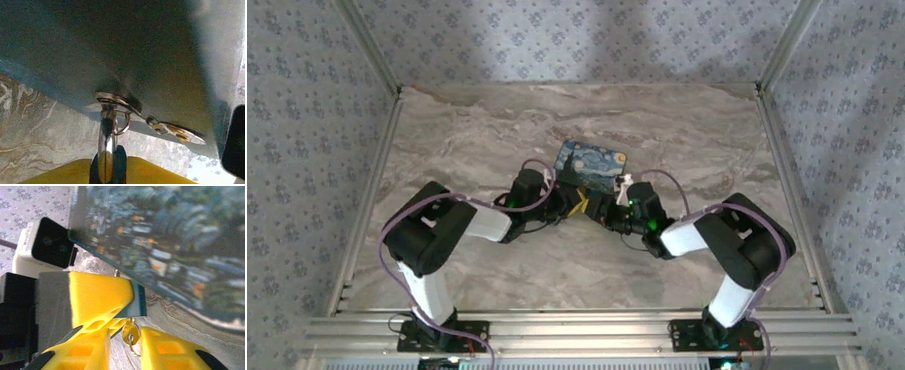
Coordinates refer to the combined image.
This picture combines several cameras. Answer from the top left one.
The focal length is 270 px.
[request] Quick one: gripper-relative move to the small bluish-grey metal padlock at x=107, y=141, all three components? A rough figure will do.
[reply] 0 mm to the right / 16 mm up / 2 mm back
